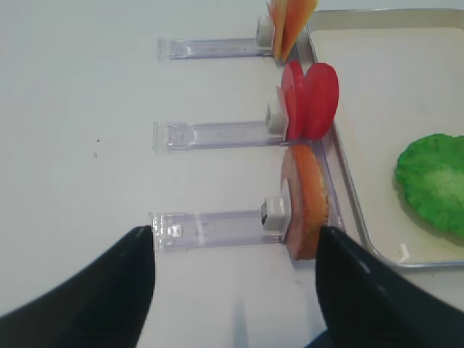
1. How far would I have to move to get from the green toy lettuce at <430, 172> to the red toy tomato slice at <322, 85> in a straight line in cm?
about 14.0cm
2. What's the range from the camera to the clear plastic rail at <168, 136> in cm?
about 39.9cm
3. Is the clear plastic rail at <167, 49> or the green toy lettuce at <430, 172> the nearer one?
the green toy lettuce
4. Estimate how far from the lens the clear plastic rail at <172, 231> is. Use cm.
about 33.7cm
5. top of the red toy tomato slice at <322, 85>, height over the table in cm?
about 8.4cm
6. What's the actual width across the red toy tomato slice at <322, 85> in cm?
about 2.9cm
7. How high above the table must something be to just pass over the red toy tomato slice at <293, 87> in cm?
about 8.4cm
